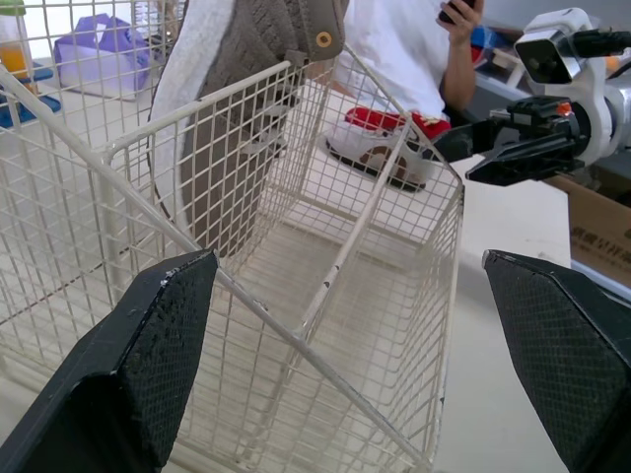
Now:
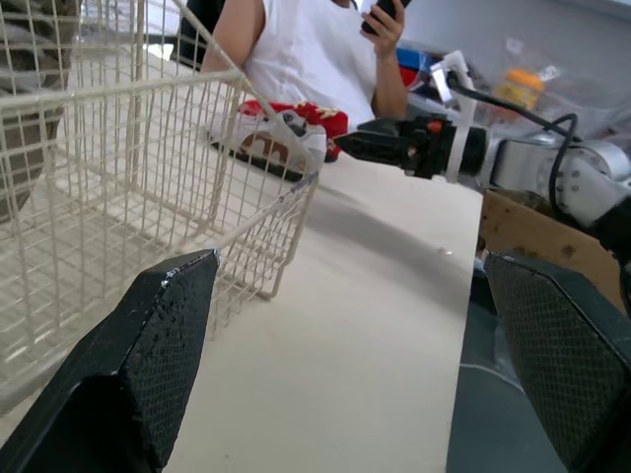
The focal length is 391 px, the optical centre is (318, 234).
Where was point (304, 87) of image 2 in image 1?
[380, 78]
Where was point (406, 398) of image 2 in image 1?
hidden
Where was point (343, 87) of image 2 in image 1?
[416, 75]
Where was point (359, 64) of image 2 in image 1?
[430, 51]
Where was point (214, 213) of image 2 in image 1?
[375, 232]
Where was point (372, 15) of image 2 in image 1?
[450, 4]
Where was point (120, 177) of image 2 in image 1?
[285, 196]
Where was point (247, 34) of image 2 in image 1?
hidden
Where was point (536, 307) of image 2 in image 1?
on the gripper
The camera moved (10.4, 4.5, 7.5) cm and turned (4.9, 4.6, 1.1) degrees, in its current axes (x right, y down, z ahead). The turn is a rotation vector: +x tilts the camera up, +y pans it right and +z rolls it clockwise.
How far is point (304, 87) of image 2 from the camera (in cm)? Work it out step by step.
Match in image 1: (380, 78)
Lens distortion: small
Corrected for the turn = (380, 78) rotated by (-4.9, -4.6, -1.1) degrees = (344, 116)
Disparity in x = 344 - 304 = 40 px
Pixels from centre = 344 - 318 = 26 px
Depth = (focal length × move right - pixels from centre × move ahead) / disparity = (391 × 10.4 - 26 × 7.5) / 40 = (4066.4 - 195) / 40 = 3871.4 / 40 = 96.8 cm
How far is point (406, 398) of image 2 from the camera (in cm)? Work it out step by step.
Match in image 1: hidden, so can't triangulate
Depth ≈ 25.5 cm
